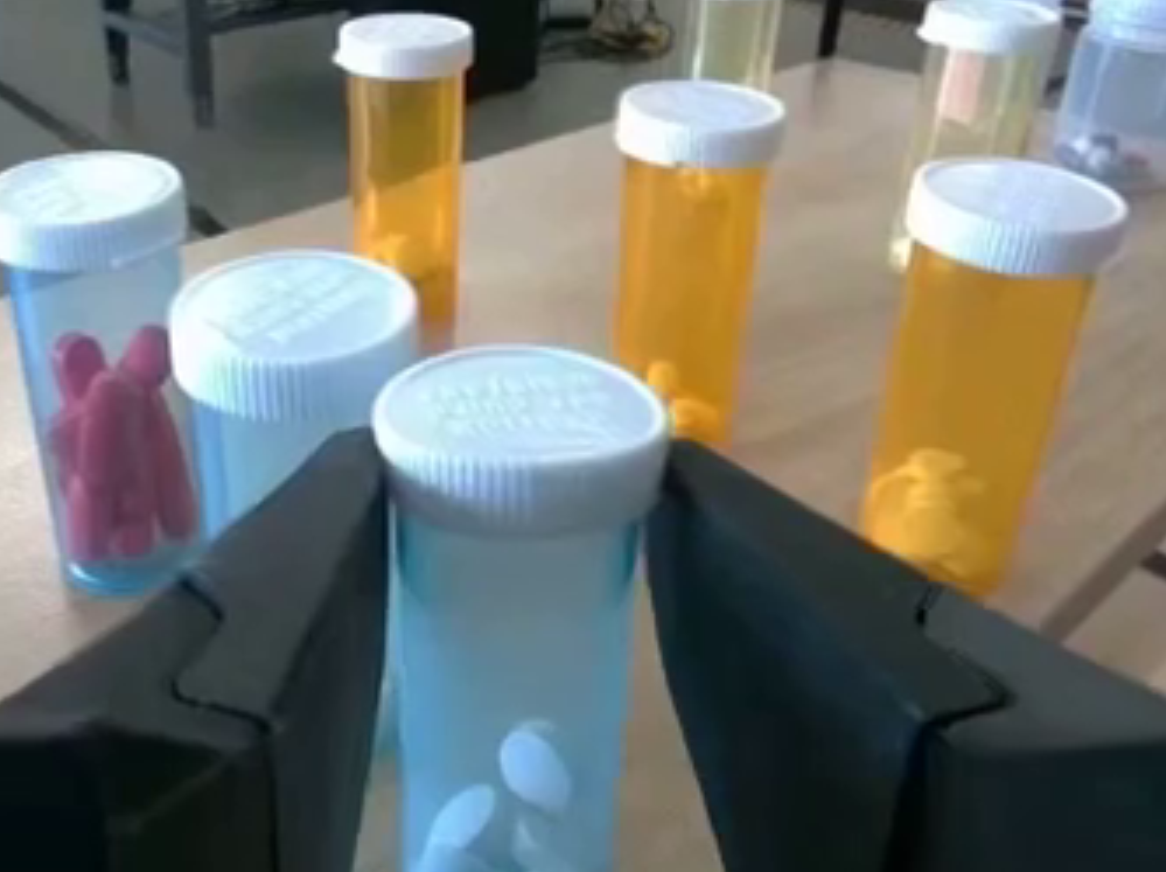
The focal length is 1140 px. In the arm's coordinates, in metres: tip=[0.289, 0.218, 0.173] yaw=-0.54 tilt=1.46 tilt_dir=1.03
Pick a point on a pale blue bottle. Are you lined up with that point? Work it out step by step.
Pale blue bottle: at (523, 576)
Spot straight below the gripper: (535, 494)
Gap right in the picture ≈ -0.002 m
Gap up in the picture ≈ -0.015 m
Picture right, in the arm's axes = (cos(yaw), sin(yaw)) = (cos(-0.54), sin(-0.54)) = (0.858, -0.514)
Picture up, in the arm's axes = (-sin(yaw), cos(yaw)) = (0.514, 0.858)
Move = gap right · picture right + gap up · picture up = -0.002 · (0.858, -0.514) + (-0.015) · (0.514, 0.858) = (-0.009, -0.012) m
Target = tip + move = (0.289, 0.218) + (-0.009, -0.012) = (0.280, 0.206) m
Length of the move = √((-0.009)² + (-0.012)²) = 0.015 m
Lined up (within 0.02 m)? 0.015 < 0.02, so yes
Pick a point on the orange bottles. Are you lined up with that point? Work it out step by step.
Orange bottles: at (698, 257)
Spot straight below the gripper: (535, 494)
Gap right in the picture ≈ 0.034 m
Gap up in the picture ≈ 0.082 m
Picture right, in the arm's axes = (cos(yaw), sin(yaw)) = (cos(-0.54), sin(-0.54)) = (0.858, -0.514)
Picture up, in the arm's axes = (-sin(yaw), cos(yaw)) = (0.514, 0.858)
Move = gap right · picture right + gap up · picture up = 0.034 · (0.858, -0.514) + 0.082 · (0.514, 0.858) = (0.071, 0.053) m
Target = tip + move = (0.289, 0.218) + (0.071, 0.053) = (0.360, 0.271) m
Length of the move = √(0.071² + 0.053²) = 0.089 m
Lined up (within 0.02 m)? 0.089 ≥ 0.02, so no
